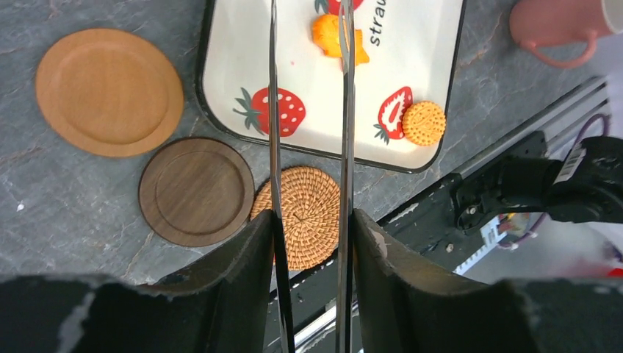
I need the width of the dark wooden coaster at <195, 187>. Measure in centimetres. 8.7
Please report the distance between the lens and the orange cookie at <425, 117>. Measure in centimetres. 33.9
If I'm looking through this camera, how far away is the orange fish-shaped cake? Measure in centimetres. 28.1
